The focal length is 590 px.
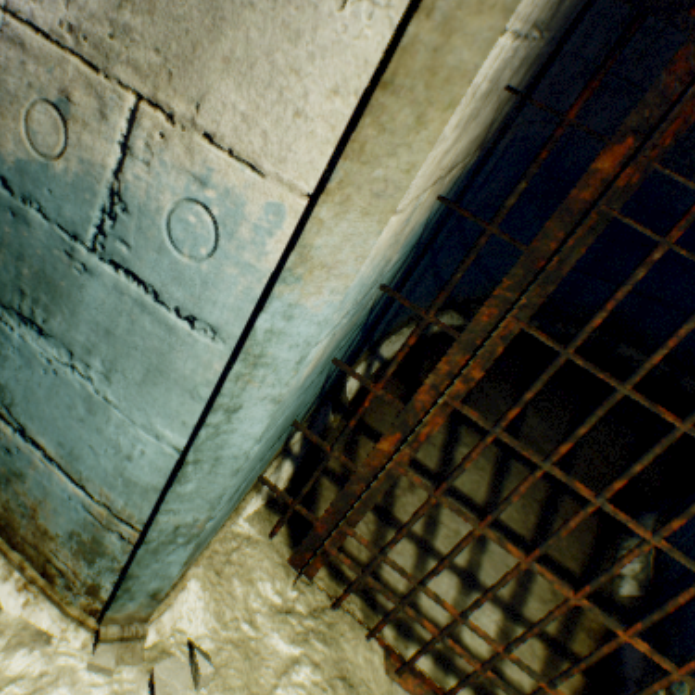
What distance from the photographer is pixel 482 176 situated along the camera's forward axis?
2.85 m

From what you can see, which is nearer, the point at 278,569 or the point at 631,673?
the point at 278,569

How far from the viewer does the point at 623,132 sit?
1346mm

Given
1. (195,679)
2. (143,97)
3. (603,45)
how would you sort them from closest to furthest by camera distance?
(143,97)
(195,679)
(603,45)

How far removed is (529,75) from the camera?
184cm

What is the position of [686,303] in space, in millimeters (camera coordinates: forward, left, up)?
(5367, -2736, 409)

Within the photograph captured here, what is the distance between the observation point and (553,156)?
12.4ft

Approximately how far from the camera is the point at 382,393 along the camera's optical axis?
1.87 meters

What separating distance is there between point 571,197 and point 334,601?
1584mm

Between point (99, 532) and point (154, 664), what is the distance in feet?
1.67

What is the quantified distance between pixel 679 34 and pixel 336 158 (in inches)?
145

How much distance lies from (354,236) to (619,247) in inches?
178

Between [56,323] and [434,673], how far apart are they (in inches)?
75.4

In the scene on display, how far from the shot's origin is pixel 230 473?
4.48 feet

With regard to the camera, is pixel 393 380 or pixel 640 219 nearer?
pixel 393 380

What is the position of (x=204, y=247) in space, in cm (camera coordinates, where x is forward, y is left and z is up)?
(104, 26, 18)

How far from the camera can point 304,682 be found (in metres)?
1.96

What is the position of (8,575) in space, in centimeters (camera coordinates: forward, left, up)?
(170, 101, -67)

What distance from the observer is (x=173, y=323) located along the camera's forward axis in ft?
3.73

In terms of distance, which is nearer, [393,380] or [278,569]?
[278,569]

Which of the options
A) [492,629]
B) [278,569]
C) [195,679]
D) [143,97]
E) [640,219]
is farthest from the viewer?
[640,219]

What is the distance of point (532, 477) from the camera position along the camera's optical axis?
1742 millimetres

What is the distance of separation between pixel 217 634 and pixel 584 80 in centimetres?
318
